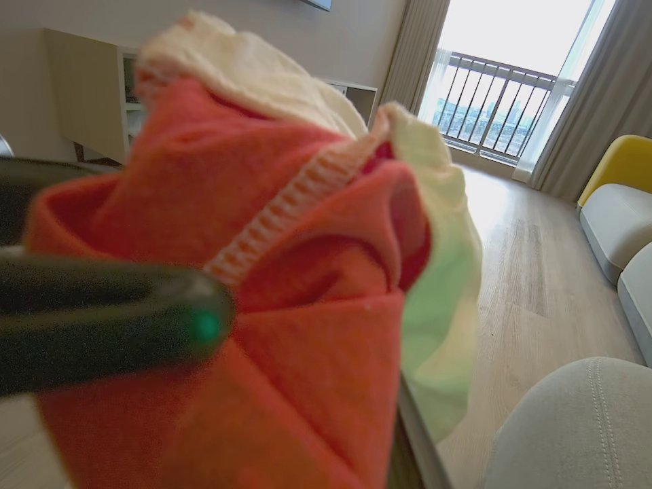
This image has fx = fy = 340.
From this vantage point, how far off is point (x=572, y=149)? 2.95m
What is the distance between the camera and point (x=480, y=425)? 0.71m
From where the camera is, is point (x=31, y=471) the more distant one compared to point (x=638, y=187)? No
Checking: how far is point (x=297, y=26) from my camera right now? 2.03m
